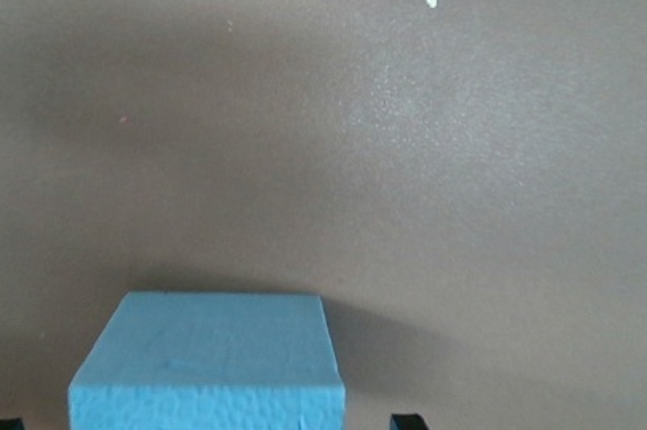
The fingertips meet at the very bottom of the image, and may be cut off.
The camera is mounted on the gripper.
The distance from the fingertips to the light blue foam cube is 1.6 in.
